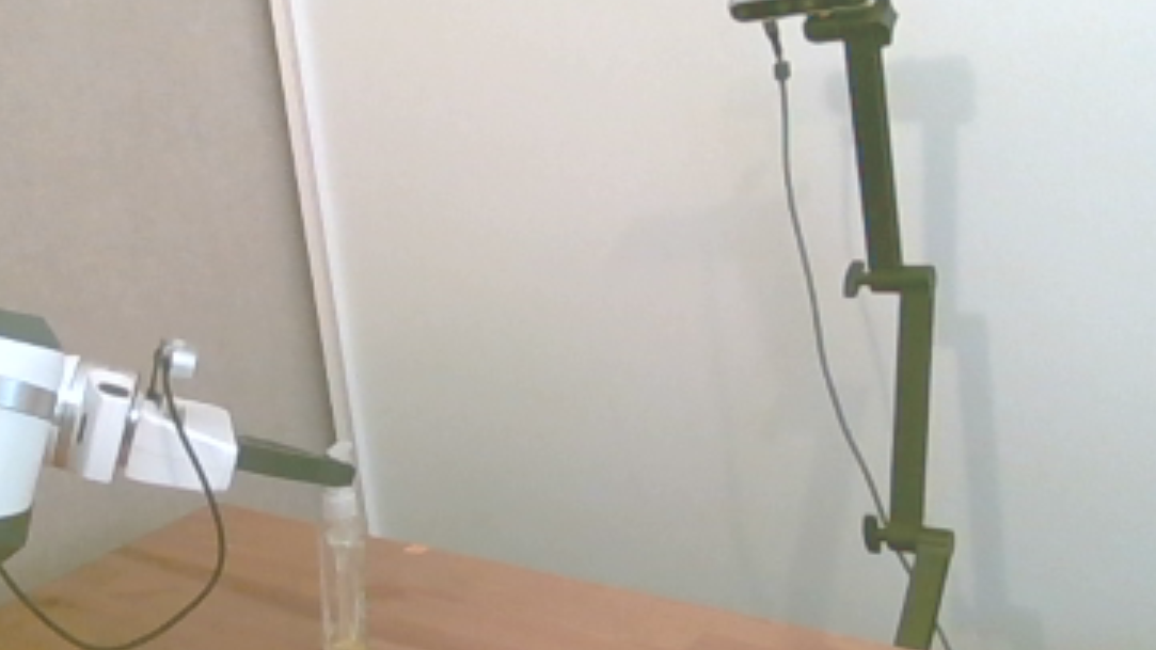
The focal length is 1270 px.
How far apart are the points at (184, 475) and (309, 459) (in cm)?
12.8
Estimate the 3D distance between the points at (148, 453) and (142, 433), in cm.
1.4
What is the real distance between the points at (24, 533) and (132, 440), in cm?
9.7
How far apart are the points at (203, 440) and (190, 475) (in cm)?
2.6
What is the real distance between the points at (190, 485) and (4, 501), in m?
0.126
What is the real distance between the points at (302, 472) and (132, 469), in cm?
14.9
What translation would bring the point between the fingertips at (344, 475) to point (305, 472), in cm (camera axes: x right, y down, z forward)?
-2.9, -0.4, -2.0
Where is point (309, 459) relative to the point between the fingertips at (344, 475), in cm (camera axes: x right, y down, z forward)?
-2.6, -1.4, -2.1
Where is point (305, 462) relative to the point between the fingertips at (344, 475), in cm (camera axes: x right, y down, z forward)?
-2.9, -1.2, -2.1
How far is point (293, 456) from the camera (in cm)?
98.2
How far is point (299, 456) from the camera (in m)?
0.984
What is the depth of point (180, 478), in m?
0.886
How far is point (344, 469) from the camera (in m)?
0.998
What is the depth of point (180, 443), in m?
0.884
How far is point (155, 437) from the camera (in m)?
0.884
